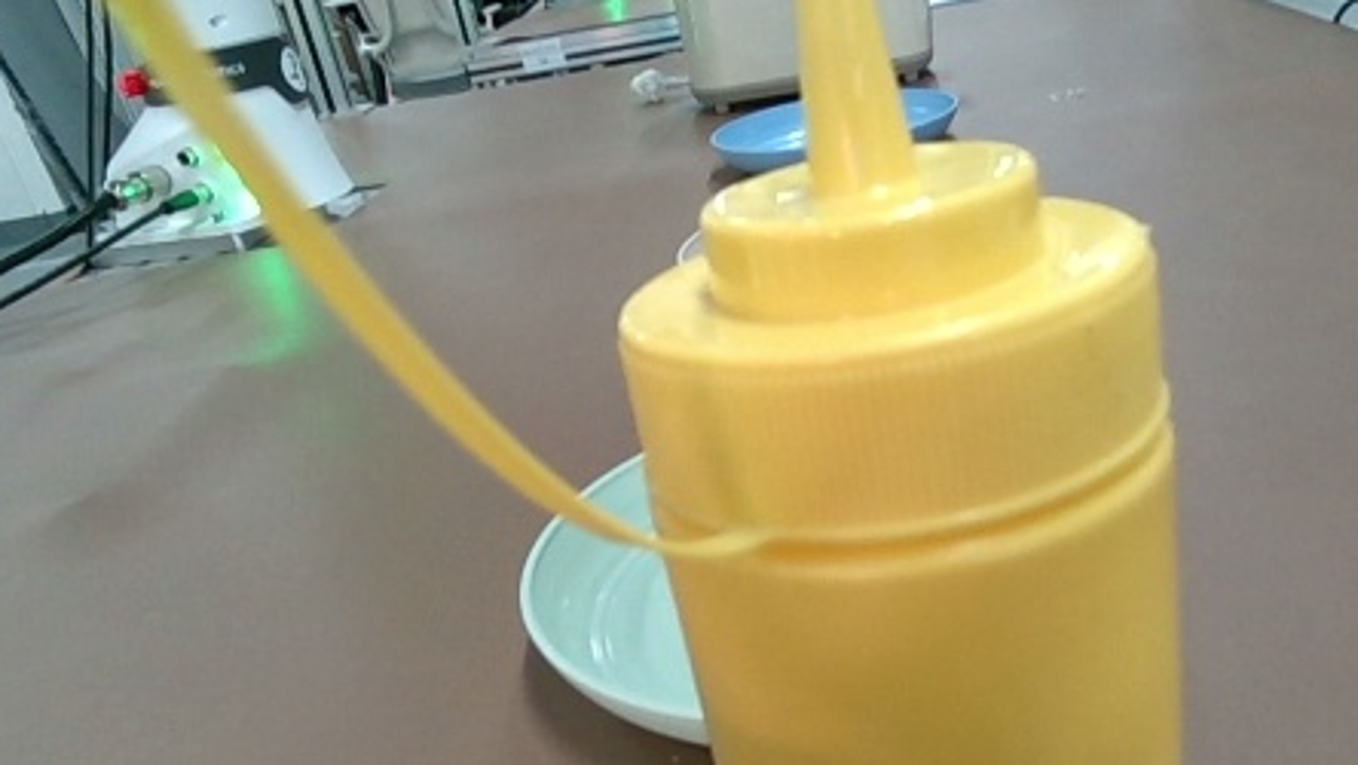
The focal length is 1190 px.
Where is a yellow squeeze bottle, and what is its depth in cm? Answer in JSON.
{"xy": [900, 374], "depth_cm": 10.5}
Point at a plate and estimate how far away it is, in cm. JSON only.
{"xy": [594, 598], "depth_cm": 38.7}
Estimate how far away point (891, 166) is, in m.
0.112
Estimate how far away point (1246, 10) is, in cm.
122.7
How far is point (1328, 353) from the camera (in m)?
0.489
